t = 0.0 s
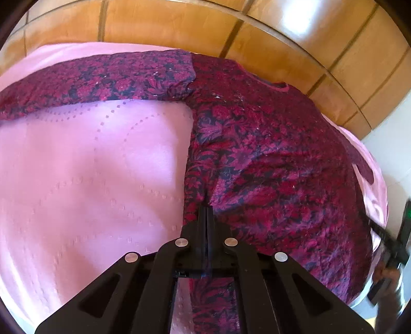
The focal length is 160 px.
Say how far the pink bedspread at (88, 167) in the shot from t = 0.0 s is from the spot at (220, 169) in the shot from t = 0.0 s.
0.129 meters.

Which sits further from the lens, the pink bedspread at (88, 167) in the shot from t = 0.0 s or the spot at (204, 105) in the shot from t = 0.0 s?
The spot at (204, 105) in the shot from t = 0.0 s.

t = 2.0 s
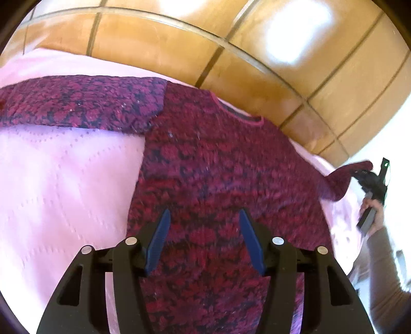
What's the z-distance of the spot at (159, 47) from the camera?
0.354 meters.

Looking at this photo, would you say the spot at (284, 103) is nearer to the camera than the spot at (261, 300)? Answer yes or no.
No.

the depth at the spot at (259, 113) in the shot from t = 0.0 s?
0.199 meters.

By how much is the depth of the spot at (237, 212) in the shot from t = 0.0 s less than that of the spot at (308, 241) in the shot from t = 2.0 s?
0.074 meters.

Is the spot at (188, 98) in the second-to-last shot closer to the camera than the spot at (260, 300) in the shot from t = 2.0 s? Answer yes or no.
No.

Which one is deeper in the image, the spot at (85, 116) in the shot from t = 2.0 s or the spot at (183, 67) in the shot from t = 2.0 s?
The spot at (183, 67) in the shot from t = 2.0 s.

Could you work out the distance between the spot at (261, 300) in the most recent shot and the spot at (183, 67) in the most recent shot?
0.566 meters.

